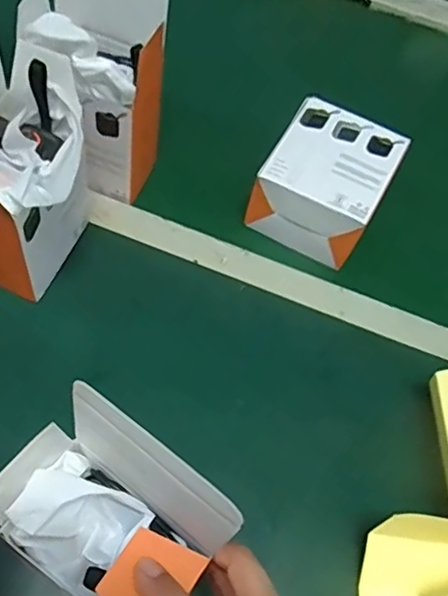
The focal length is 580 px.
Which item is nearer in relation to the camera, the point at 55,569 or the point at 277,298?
the point at 55,569

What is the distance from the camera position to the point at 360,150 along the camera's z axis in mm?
543

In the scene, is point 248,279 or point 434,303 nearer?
point 248,279

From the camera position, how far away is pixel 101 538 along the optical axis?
0.919 feet

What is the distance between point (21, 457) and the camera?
25.8 centimetres

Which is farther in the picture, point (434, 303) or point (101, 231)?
point (434, 303)

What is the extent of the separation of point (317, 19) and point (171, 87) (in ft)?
0.652

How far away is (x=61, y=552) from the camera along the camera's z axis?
0.908 feet

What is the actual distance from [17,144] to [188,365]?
0.704 feet

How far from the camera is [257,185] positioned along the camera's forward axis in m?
0.524

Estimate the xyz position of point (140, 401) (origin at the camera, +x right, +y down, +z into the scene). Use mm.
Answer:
(-72, 89, 477)

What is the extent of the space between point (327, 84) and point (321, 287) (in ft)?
1.451

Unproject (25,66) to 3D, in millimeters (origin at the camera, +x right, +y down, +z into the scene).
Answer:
(-136, -154, 407)

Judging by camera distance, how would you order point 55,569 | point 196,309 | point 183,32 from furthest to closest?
point 183,32
point 196,309
point 55,569

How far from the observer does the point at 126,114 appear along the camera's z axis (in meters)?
0.468

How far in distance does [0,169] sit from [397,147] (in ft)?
1.106

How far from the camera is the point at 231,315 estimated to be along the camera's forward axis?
501mm

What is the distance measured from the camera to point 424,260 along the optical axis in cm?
88.4

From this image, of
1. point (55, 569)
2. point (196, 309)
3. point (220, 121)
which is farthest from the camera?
point (220, 121)

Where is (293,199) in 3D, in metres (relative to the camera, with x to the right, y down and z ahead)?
(0.056, -0.079, 0.518)

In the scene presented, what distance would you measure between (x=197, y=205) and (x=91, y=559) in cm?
69.3

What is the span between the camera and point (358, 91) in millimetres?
880

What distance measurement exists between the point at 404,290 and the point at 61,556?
0.712 metres
